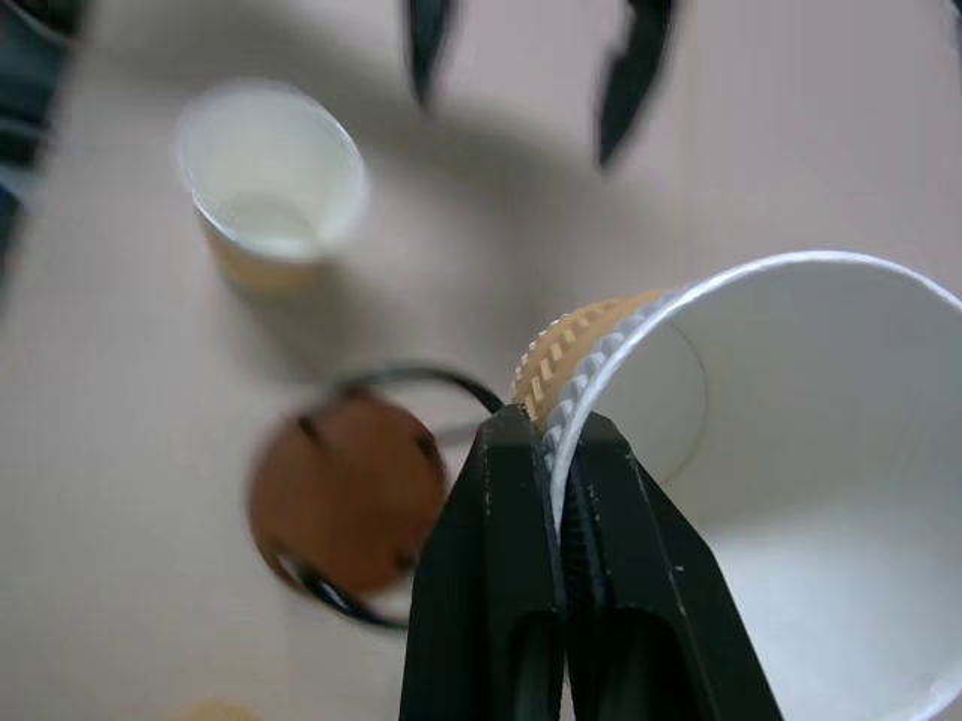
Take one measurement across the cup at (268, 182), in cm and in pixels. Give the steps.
Actual size ~ 7.1 cm
Opposite edges: (196, 210), (357, 150)
Apparent size = sqrt((357 - 196)**2 + (210 - 150)**2) = 172 px
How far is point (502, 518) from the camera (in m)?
0.063
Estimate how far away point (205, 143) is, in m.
0.256
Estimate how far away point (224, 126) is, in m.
0.255
